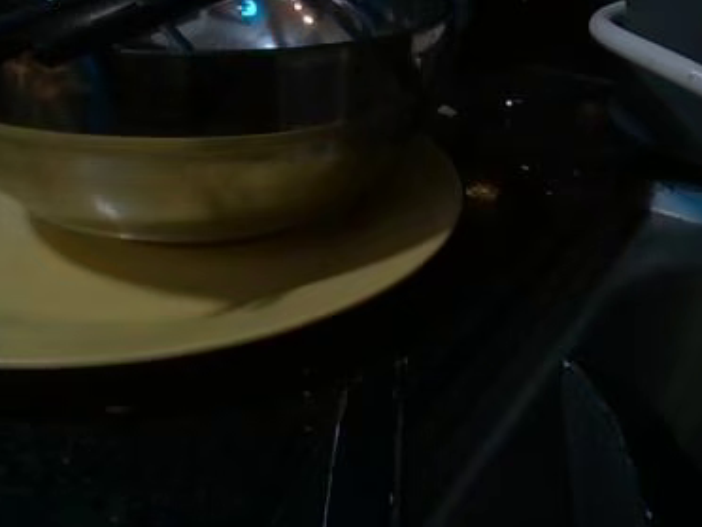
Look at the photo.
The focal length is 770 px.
**Does point (x=106, y=437) fall at a range of less than 400 mm from the camera? (Y/N)**
Y

**Using depth, how far is point (x=123, y=271) from point (x=408, y=84)? Measure in millimeters. Digits only.**
99

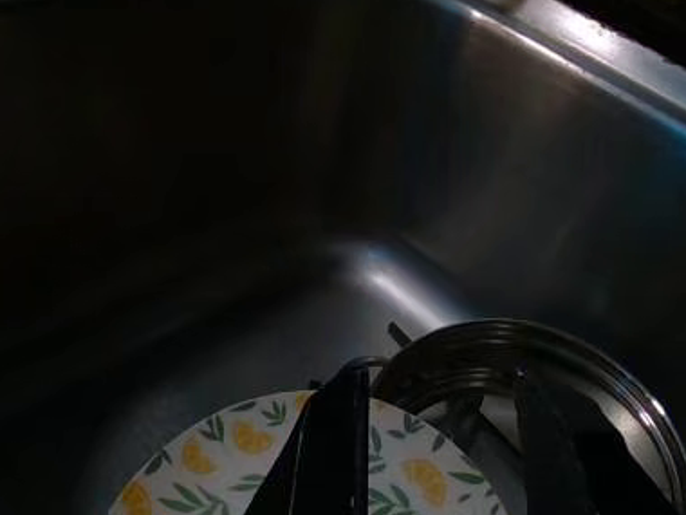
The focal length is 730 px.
**Does point (x=378, y=28) fall at a range of less than 170 mm from the camera? (Y/N)**
N

**Using depth, how far is point (x=183, y=38) from point (x=598, y=156)? Measure in millimeters. Digits only.**
210

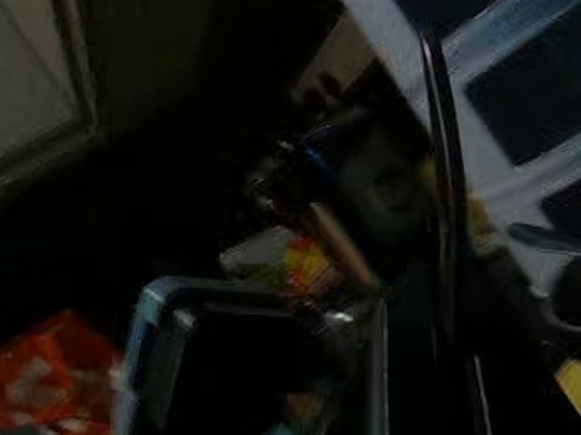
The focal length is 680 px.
**Does point (x=359, y=196) fall at a range of less than 340 mm from the camera? (Y/N)**
N

**Using depth, how far is point (x=359, y=196) from point (x=352, y=233)? Measure in millimeters. Digits only.**
46

